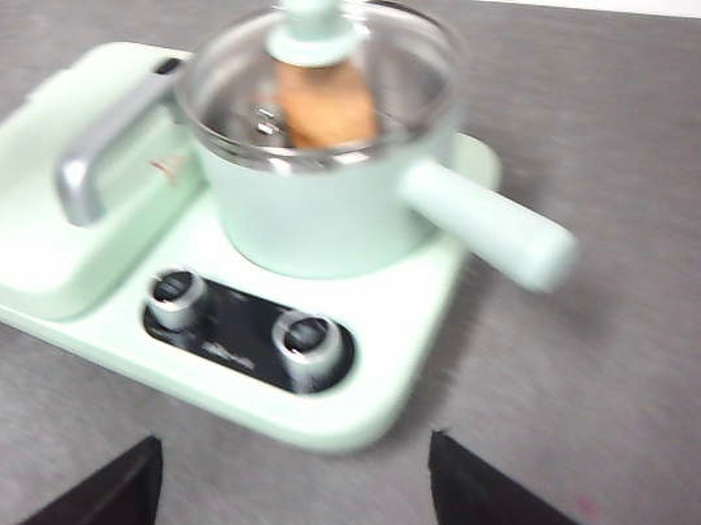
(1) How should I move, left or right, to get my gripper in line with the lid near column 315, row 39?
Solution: Right
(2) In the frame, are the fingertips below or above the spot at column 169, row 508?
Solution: Above
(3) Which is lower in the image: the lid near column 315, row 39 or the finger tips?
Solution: The finger tips
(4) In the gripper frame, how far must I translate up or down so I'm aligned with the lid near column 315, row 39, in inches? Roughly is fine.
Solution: 4 inches up
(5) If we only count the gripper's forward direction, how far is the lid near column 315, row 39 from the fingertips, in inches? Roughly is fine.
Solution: 9 inches
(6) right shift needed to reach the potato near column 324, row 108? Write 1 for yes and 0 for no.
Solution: 1
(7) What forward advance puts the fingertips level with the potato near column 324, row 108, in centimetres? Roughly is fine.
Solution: 24 centimetres
